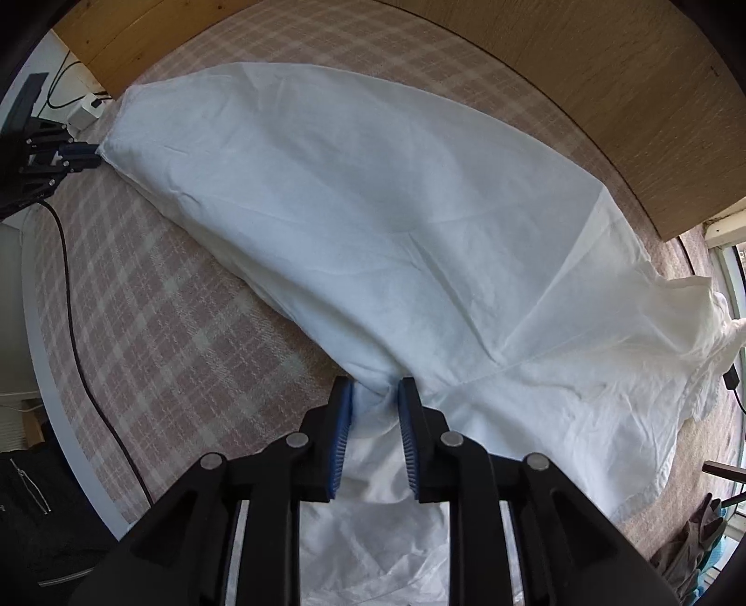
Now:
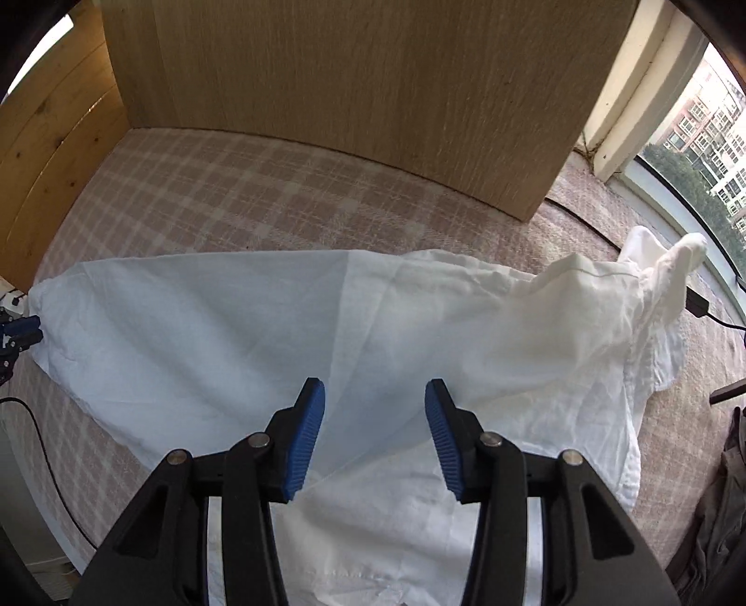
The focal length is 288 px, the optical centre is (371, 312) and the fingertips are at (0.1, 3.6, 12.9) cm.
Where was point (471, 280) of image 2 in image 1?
[637, 257]
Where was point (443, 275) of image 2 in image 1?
[631, 242]
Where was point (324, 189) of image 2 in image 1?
[544, 125]
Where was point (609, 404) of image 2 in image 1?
[671, 403]
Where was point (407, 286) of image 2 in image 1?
[616, 234]
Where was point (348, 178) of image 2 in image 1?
[562, 129]
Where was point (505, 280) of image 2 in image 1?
[653, 271]
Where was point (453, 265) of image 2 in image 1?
[637, 239]
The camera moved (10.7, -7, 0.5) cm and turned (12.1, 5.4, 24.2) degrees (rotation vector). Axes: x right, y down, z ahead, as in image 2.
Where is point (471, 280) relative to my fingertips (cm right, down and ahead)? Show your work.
In image 1: (637, 257)
Lens distortion: too large to triangulate
Depth by eye ≈ 18.7 cm
Right of the camera ≈ 6.8 cm
Down from the camera ≈ -2.2 cm
Offset = (right, down, depth) - fingertips = (6.8, -2.2, 18.7) - (0.1, 3.6, 12.9) = (6.7, -5.8, 5.8) cm
Would the fingertips close on that exact spot? no
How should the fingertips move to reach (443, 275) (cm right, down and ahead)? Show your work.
In image 1: (631, 242)
Lens distortion: too large to triangulate
Depth by eye ≈ 18.8 cm
Right of the camera = (x - centre x) × depth / focal length = (443 - 371) × 18.8 / 288 = 4.7 cm
Down from the camera = (y - centre y) × depth / focal length = (275 - 312) × 18.8 / 288 = -2.4 cm
Offset = (right, down, depth) - fingertips = (4.7, -2.4, 18.8) - (0.1, 3.6, 12.9) = (4.6, -6.0, 5.9) cm
Would the fingertips close on that exact spot? no
